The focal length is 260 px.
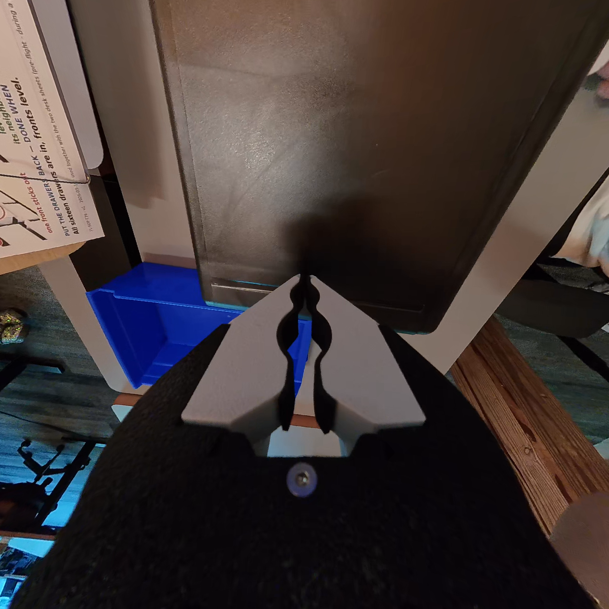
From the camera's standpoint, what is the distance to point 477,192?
11.7cm

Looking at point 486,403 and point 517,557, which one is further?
point 486,403

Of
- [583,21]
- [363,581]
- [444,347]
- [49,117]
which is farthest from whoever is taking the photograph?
[444,347]

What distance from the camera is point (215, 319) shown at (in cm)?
47.3

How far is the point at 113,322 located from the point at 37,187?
0.203m

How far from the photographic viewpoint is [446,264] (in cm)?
14.0

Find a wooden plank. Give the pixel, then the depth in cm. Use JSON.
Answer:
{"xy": [514, 428], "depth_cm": 71.5}

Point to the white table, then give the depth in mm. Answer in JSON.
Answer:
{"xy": [494, 263], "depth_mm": 371}

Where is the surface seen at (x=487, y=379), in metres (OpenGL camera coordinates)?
(0.597, -0.243, -0.831)

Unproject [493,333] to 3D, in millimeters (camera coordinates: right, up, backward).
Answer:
(719, -110, -971)

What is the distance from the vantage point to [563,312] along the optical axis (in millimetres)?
457

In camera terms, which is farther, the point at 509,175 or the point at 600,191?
the point at 600,191

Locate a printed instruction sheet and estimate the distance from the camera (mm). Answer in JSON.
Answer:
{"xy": [36, 138], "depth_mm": 198}

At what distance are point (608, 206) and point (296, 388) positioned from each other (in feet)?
1.808

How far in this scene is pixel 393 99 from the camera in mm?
99

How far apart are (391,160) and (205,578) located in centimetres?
13.8

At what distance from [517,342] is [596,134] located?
1555 mm

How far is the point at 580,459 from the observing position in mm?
630

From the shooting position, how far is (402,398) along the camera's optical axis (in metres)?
0.070

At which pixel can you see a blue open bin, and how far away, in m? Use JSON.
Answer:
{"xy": [148, 329], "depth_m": 0.453}

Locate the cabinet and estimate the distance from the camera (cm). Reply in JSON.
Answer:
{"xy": [329, 132], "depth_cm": 10.7}

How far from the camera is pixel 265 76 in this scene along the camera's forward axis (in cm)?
9.8
